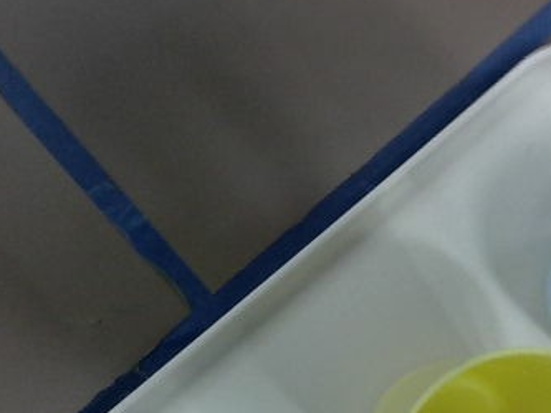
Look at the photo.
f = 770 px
Measure how far the spot at pixel x=427, y=195 and the spot at pixel x=164, y=349 are from each other.
[1] 22.0 centimetres [2] 10.8 centimetres [3] 2.6 centimetres [4] 5.3 centimetres
2
From the camera, how far is the spot at pixel x=495, y=68?
[1] 7.7 centimetres [2] 14.7 centimetres [3] 28.1 centimetres
3
Depth to the spot at pixel x=164, y=349, please.
[1] 16.7 centimetres [2] 26.9 centimetres [3] 10.3 centimetres [4] 6.4 centimetres
2
What depth would a depth sensor at the camera report for the spot at pixel x=206, y=177?
[1] 56.6 centimetres [2] 6.1 centimetres [3] 27.0 centimetres [4] 12.9 centimetres
3
What's the camera's distance to the spot at pixel x=158, y=25?
[1] 13.2 centimetres [2] 6.5 centimetres [3] 3.2 centimetres [4] 26.9 centimetres
4
What is the depth value of the spot at pixel x=358, y=126?
[1] 12.0 centimetres [2] 27.5 centimetres [3] 18.2 centimetres [4] 41.6 centimetres
2
How far off is the spot at pixel x=500, y=195 from whoever took this picture?
[1] 19.5 centimetres [2] 39.1 centimetres [3] 55.2 centimetres [4] 27.6 centimetres
4
distance camera the spot at pixel x=427, y=195
[1] 27.4 centimetres [2] 46.8 centimetres
1
